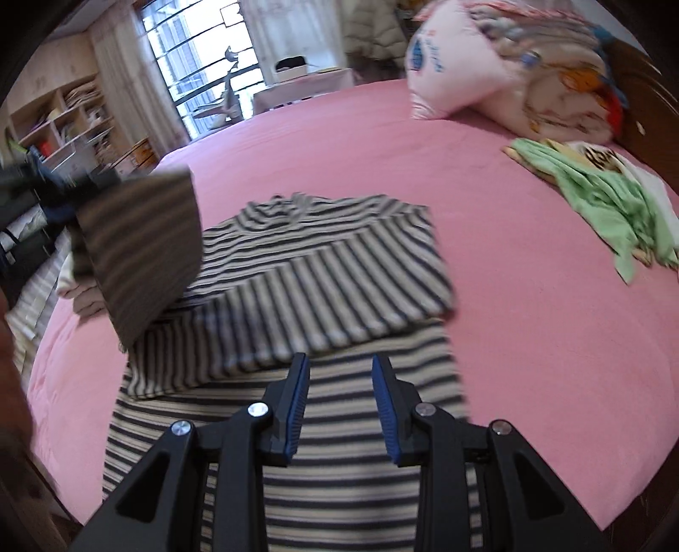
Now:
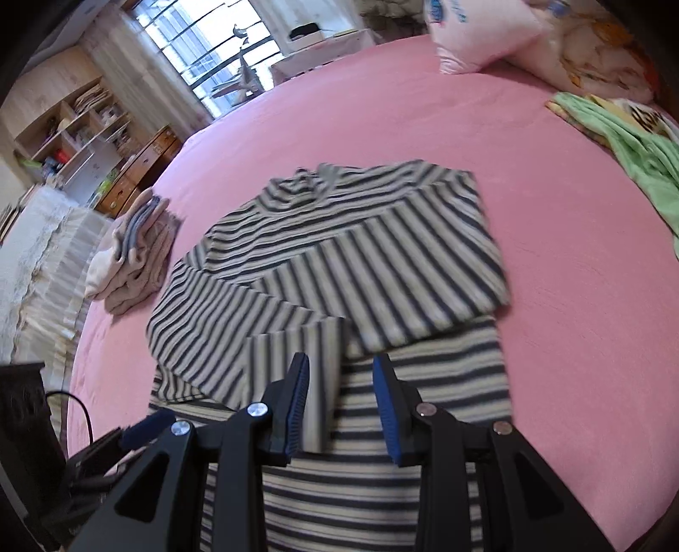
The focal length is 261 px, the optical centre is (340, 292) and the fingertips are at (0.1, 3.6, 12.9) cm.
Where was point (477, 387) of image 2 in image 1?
[429, 374]
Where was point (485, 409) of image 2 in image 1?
[437, 390]
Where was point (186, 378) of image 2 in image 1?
[158, 374]
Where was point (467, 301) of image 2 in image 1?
[419, 307]
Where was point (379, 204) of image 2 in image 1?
[346, 230]
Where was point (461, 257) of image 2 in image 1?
[414, 273]
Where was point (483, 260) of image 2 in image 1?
[433, 275]
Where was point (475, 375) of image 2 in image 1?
[427, 364]
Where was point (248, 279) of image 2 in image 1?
[223, 287]
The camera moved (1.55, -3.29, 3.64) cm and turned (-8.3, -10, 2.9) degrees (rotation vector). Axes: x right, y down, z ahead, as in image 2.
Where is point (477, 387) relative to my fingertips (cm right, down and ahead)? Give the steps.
Same point in image 1: (429, 374)
Lens distortion: too large to triangulate
Estimated depth ≈ 15.9 cm
Right of the camera ≈ 9.8 cm
Down from the camera ≈ 6.8 cm
From the fingertips = (right, down, depth) - fingertips = (9.8, 6.8, 15.9) - (0.1, 3.6, 12.9) = (9.7, 3.2, 3.0) cm
Would closing now pinch that exact spot? no
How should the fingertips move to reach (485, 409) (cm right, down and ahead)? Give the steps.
Same point in image 1: (437, 390)
Lens distortion: too large to triangulate
Estimated depth ≈ 14.7 cm
Right of the camera ≈ 10.0 cm
Down from the camera ≈ 8.1 cm
From the fingertips = (right, down, depth) - fingertips = (10.0, 8.1, 14.7) - (0.1, 3.6, 12.9) = (9.9, 4.5, 1.8) cm
Would closing now pinch that exact spot? no
